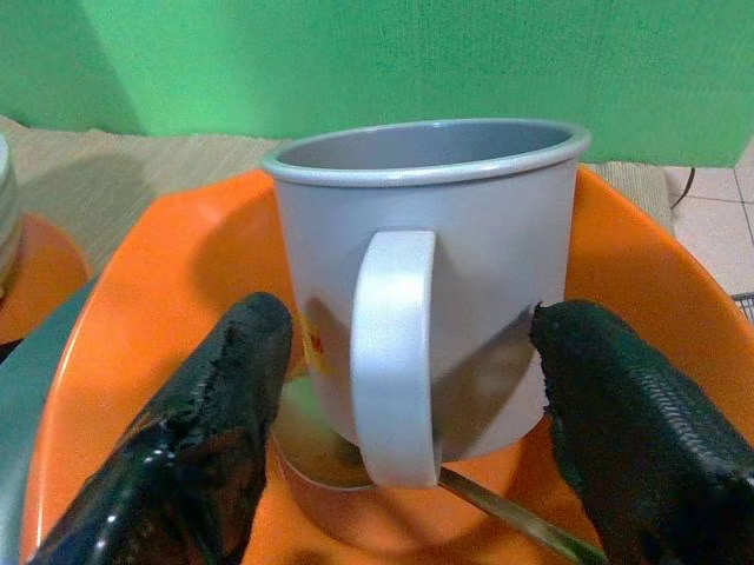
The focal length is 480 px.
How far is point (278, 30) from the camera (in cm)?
24.1
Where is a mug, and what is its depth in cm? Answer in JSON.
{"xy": [428, 228], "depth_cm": 9.9}
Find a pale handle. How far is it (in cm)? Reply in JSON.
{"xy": [391, 381], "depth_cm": 7.6}
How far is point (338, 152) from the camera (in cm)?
15.8
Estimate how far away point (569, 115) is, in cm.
23.6
